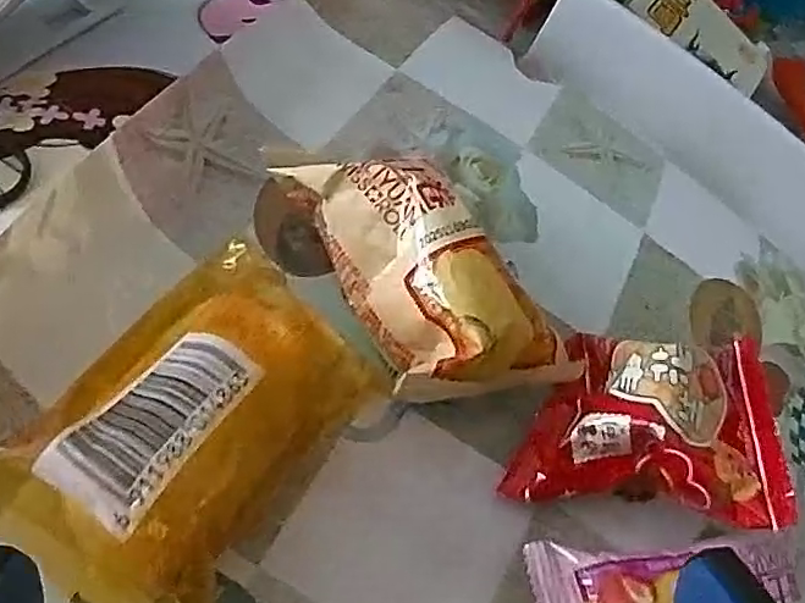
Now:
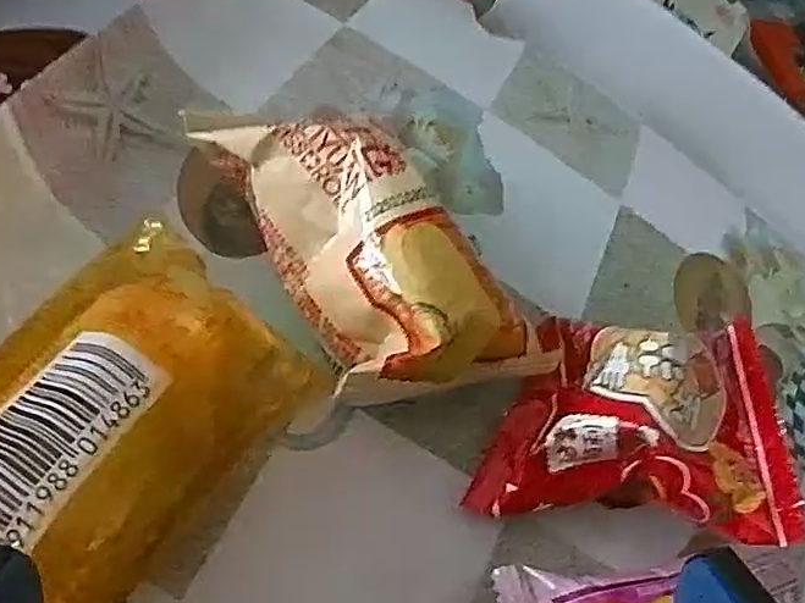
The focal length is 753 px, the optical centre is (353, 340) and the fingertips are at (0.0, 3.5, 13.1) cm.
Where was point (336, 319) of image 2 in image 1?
[394, 330]
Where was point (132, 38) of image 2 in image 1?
[212, 80]
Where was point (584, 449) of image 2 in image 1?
[603, 444]
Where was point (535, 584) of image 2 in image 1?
[560, 558]
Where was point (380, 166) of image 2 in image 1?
[433, 201]
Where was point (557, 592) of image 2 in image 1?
[578, 565]
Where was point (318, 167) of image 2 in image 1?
[380, 200]
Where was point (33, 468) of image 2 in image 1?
[154, 439]
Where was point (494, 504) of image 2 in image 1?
[525, 490]
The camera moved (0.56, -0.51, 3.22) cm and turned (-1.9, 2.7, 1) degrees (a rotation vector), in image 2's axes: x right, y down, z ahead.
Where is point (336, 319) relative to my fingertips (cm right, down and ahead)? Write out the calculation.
Match in image 1: (394, 330)
Lens distortion: small
Corrected for the turn = (394, 330) rotated by (1.9, -2.7, -1) degrees = (358, 305)
Parallax in x = 358 − 336 = 22 px
Pixels from centre = 358 − 353 = 5 px
Depth = (focal length × move right − pixels from centre × move ahead) ÷ parallax = (753 × 0.56 − 5 × 3.22) ÷ 22 = (421.68 − 16.1) ÷ 22 = 405.58 ÷ 22 = 18.4 cm
Right of the camera = (x − centre x) × depth ÷ focal length = (336 − 353) × 18.4 ÷ 753 = -0.4 cm
Down from the camera = (y − centre y) × depth ÷ focal length = (319 − 340) × 18.4 ÷ 753 = -0.5 cm
Offset = (right, down, depth) − fingertips = (-0.4, -0.5, 18.4) − (0.0, 3.5, 13.1) = (-0.4, -4.0, 5.3) cm
Between the fingers? no
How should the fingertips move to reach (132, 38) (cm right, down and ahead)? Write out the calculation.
Match in image 1: (212, 80)
Lens distortion: too large to triangulate
Estimated depth ≈ 20.8 cm
Right of the camera ≈ -6.7 cm
Down from the camera ≈ -9.1 cm
Offset = (right, down, depth) − fingertips = (-6.7, -9.1, 20.8) − (0.0, 3.5, 13.1) = (-6.7, -12.6, 7.7) cm
Between the fingers? no
